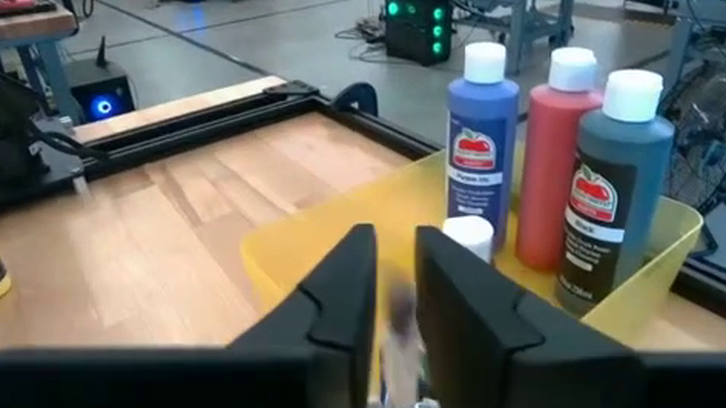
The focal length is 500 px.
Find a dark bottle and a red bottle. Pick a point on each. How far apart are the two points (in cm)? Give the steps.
Dark bottle: pixel (625, 135), depth ≈ 27.4 cm
Red bottle: pixel (564, 97), depth ≈ 32.2 cm
Difference across the image ≈ 3.0 cm
Depth difference = 32.2 - 27.4 = 4.8 cm
Straight-line distance = √(difference across the image² + depth difference²) = √(3.0² + 4.8²) = 5.7 cm
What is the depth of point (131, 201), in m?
0.513
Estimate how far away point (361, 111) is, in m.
0.683
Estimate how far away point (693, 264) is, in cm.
34.9
